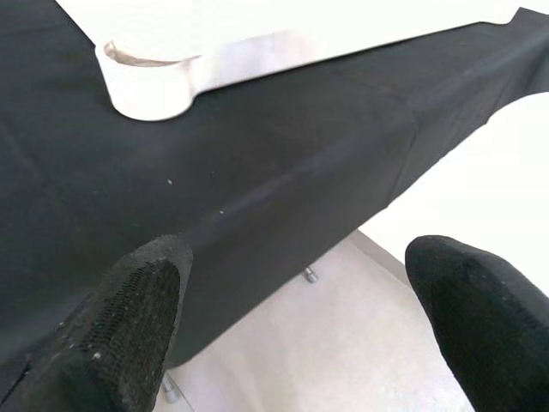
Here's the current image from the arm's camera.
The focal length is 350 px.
In this image, the depth of the spot at pixel (304,353) is roughly 86.2 cm.
From where the picture was taken, the spot at pixel (434,318) is about 8.7 cm away.
Of the pair the spot at pixel (330,320) and the spot at pixel (89,36), the one farther out is the spot at pixel (330,320).
The nearer to the camera, of the spot at pixel (123,58) and the spot at pixel (263,60), is the spot at pixel (123,58).
